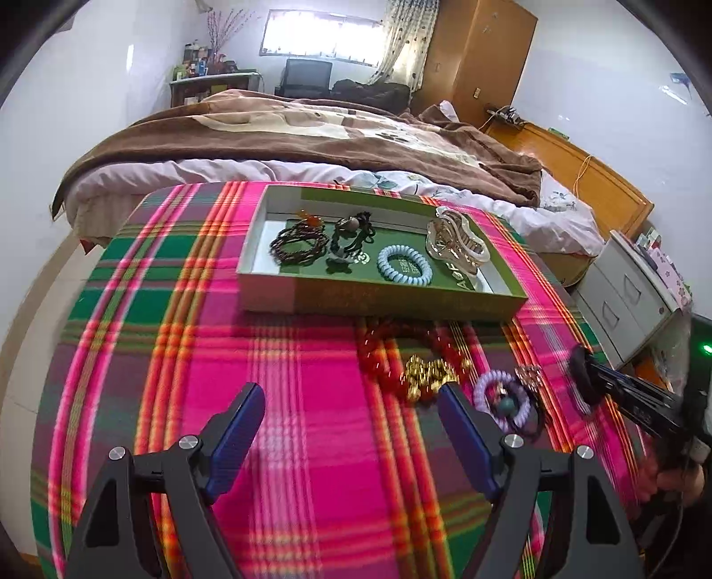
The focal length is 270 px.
Between point [497, 174] and point [486, 450], the one closer to the camera is point [486, 450].
From the viewpoint of this photo, point [182, 178] is 0.426 m away.
In this photo, of point [539, 151] and point [301, 491], the more distant one is point [539, 151].
The estimated depth of point [275, 437] from the camera is 0.133 m.
Point [275, 437] and point [341, 105] are 1.885 m apart.
Straight-line distance, point [301, 491] to point [182, 178]: 0.573 m.
